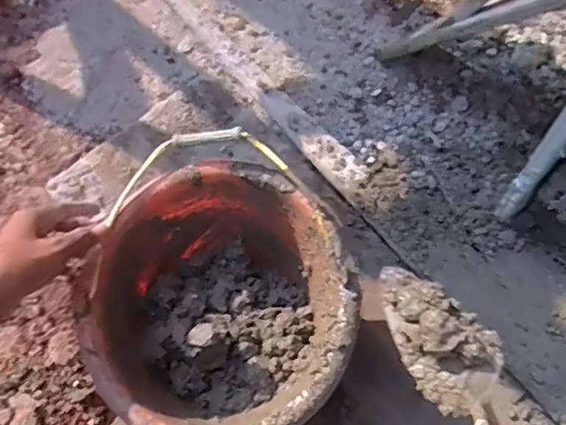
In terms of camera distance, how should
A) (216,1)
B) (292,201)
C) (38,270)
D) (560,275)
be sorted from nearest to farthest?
1. (38,270)
2. (292,201)
3. (560,275)
4. (216,1)

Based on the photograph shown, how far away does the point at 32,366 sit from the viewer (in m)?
0.744

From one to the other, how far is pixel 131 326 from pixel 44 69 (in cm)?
50.8

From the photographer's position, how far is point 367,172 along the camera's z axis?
0.827 m

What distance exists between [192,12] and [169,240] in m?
0.459

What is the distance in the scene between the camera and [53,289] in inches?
31.54

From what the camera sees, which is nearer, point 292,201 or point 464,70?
point 292,201

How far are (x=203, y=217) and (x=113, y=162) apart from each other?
234 millimetres

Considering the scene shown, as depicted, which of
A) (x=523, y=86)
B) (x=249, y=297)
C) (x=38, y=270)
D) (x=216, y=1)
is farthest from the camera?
(x=216, y=1)

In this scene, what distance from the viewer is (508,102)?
0.862 meters

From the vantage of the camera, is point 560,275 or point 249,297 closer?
point 249,297

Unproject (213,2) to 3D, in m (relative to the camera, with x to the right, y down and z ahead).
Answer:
(-0.118, -0.356, 0.977)

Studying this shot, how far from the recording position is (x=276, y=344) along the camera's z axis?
63.4 centimetres

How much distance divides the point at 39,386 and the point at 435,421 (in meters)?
0.504

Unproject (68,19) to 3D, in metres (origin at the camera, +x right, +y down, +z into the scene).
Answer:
(-0.365, -0.328, 0.985)

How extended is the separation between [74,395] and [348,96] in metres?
0.592

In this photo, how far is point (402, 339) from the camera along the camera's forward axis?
502 mm

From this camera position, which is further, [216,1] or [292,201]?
[216,1]

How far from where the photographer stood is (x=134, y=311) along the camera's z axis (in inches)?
26.38

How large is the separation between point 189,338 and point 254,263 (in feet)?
0.592

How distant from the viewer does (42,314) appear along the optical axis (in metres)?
0.781

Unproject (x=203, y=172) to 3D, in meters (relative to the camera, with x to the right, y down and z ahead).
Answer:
(-0.089, -0.044, 0.637)

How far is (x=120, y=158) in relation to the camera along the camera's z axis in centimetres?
84.8
